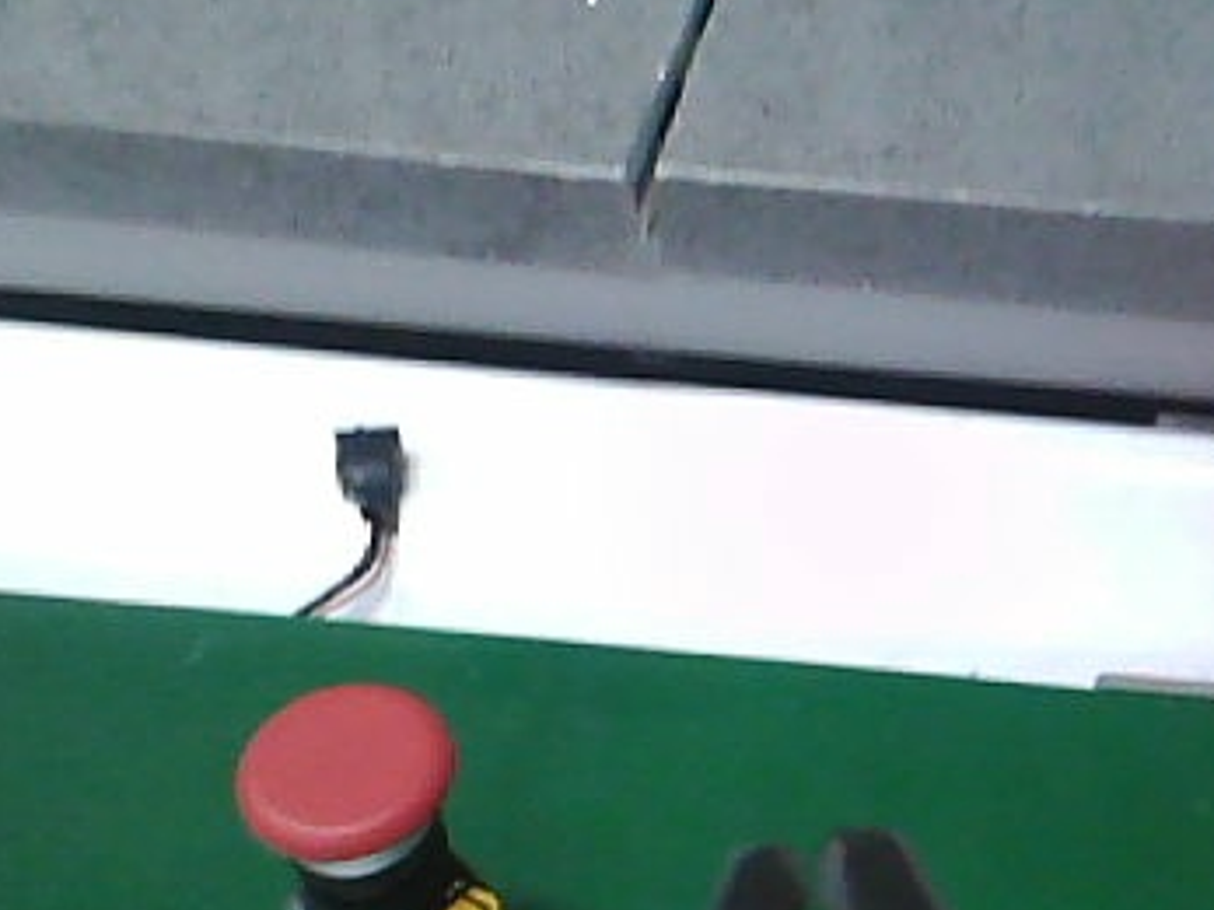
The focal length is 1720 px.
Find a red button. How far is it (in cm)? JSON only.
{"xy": [348, 771], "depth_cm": 30.6}
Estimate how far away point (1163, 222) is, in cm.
51.5
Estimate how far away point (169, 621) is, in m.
0.42
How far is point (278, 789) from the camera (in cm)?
30.3
